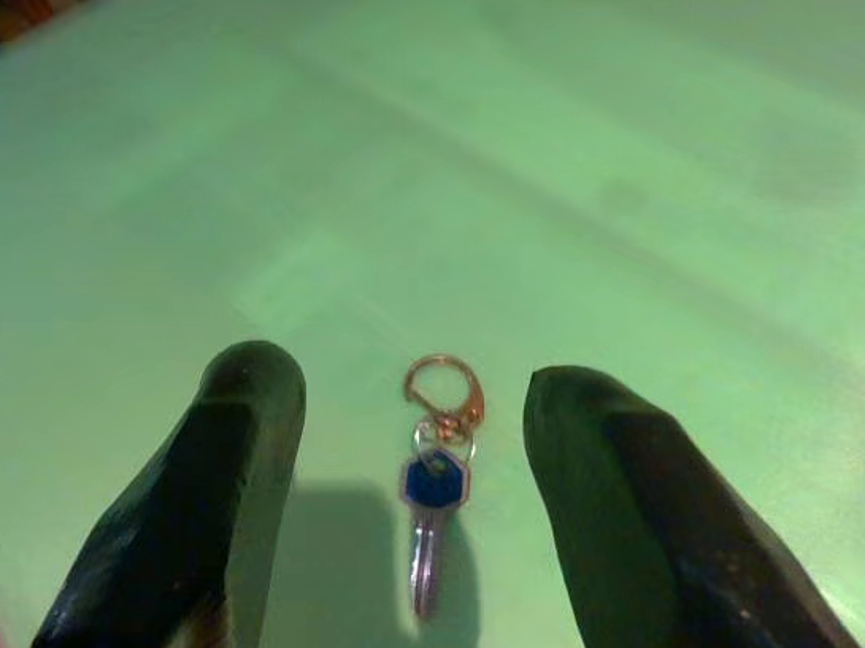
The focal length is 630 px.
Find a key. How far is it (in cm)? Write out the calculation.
Location: (437, 478)
Endpoints: (435, 448), (435, 605)
Size in pixels = 605 - 448 = 157 px
Real size ~ 4.4 cm
Distance = focal length * real size / size in pixels = 630 * 4.4 / 157 = 17.7 cm
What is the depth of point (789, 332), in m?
0.20
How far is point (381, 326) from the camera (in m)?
0.22
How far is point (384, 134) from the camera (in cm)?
27.0
